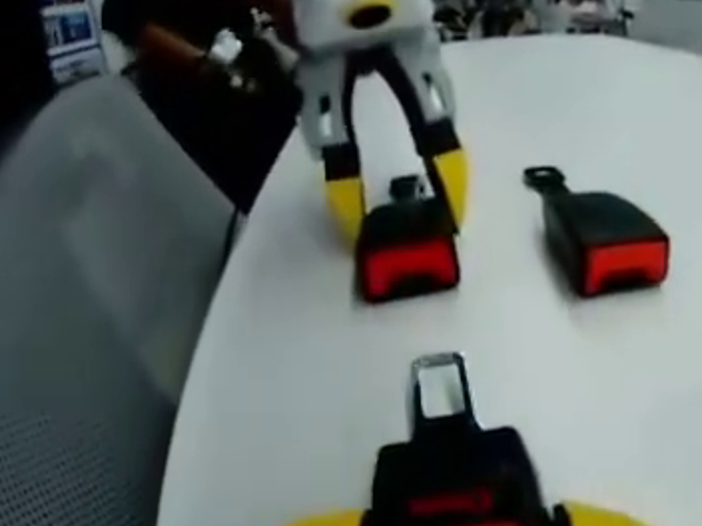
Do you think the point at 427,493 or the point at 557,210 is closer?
the point at 427,493

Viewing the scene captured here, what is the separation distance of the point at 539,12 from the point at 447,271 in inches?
220.39

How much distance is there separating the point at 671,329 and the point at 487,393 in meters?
0.089

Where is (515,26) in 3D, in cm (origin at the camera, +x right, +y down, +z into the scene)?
(183.3, -307.0, 443.4)

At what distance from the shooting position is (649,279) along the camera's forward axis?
158 mm

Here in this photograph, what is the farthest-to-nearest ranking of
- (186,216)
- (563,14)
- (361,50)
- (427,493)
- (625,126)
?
1. (563,14)
2. (625,126)
3. (186,216)
4. (361,50)
5. (427,493)

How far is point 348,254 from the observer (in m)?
0.263

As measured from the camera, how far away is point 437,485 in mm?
103

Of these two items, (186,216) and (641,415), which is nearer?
(641,415)

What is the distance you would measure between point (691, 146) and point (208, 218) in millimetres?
441

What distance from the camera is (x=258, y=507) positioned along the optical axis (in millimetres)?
135

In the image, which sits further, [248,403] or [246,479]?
[248,403]

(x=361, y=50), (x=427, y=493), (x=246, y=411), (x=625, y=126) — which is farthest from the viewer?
(x=625, y=126)

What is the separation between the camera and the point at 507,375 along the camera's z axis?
151 mm

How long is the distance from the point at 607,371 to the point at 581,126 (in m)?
0.327

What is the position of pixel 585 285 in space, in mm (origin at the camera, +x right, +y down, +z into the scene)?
(103, 8, 166)

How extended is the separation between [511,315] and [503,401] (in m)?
0.048

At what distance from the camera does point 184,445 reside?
171 millimetres

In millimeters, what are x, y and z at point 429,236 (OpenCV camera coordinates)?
(36, -13, 195)

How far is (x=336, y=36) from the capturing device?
209 mm

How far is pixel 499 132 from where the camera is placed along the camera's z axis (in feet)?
1.293

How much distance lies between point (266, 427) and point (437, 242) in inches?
4.45

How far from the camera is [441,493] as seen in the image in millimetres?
100
